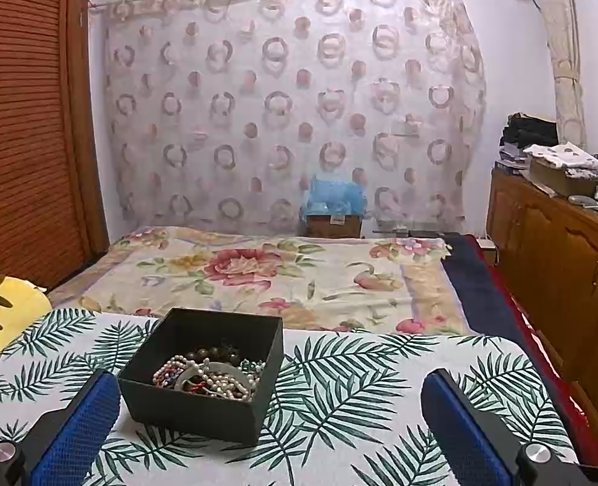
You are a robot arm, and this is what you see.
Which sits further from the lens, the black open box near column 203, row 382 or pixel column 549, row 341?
pixel column 549, row 341

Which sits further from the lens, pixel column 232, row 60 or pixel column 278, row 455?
pixel column 232, row 60

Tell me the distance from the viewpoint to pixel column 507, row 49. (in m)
1.78 m

